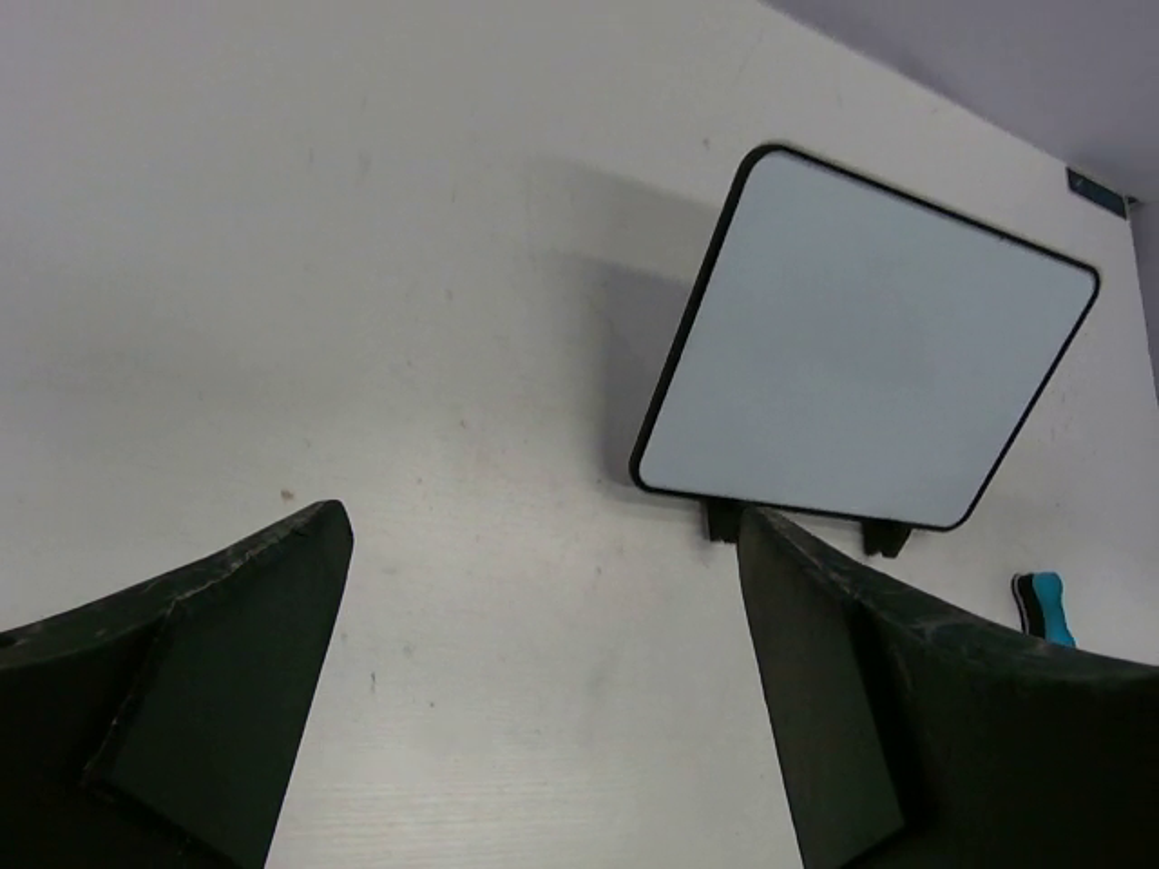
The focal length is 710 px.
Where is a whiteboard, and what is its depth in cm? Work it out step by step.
Position in the image: (871, 343)
Edges: (808, 510), (929, 204)
Apparent size = sqrt((929 - 808)**2 + (510 - 204)**2) = 329 px
Real size ~ 20.5 cm
Distance = focal length * real size / apparent size = 710 * 20.5 / 329 = 44.2 cm
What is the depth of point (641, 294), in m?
0.498
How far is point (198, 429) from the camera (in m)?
0.363
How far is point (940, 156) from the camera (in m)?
0.687
